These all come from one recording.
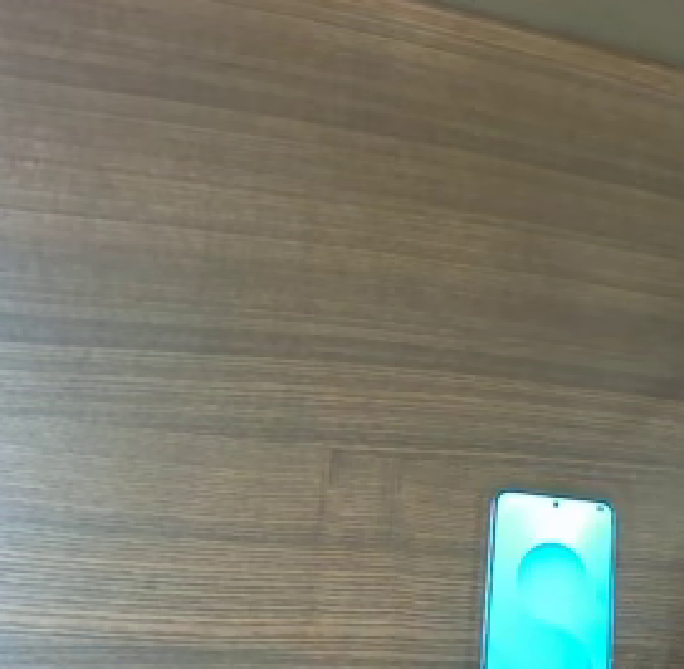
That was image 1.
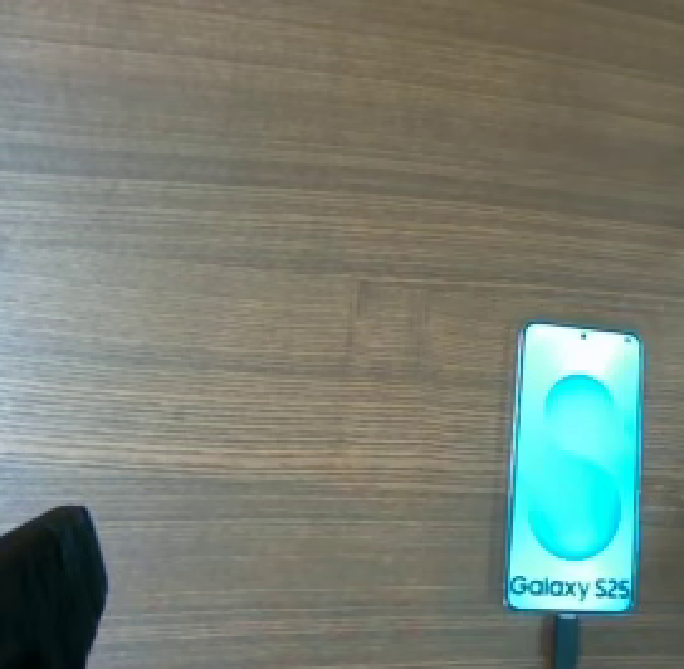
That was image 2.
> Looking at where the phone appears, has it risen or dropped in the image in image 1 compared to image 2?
Dropped.
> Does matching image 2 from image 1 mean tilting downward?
Yes.
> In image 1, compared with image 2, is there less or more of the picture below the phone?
Less.
